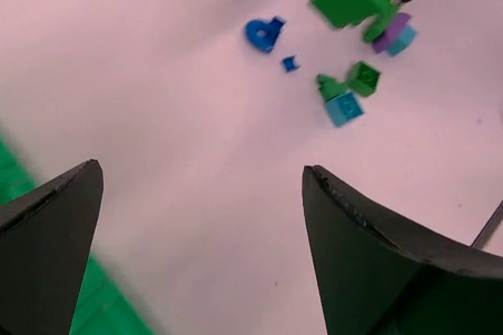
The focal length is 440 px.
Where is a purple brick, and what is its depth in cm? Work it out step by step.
Location: (391, 35)
Endpoints: (376, 52), (407, 13)
Size in the image = sqrt((407 - 376)^2 + (52 - 13)^2) = 50 px
Actual size: about 6.8 cm
Distance = focal length * actual size / size in the image = 440 * 6.8 / 50 = 59.8 cm
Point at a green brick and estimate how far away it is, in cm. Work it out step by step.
Location: (364, 78)
Endpoints: (355, 92), (371, 66)
Size in the image = sqrt((371 - 355)^2 + (92 - 66)^2) = 31 px
Actual size: about 3.9 cm
Distance = focal length * actual size / size in the image = 440 * 3.9 / 31 = 55.4 cm
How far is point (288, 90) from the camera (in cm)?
51.3
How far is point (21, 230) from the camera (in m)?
0.09
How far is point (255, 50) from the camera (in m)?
0.52
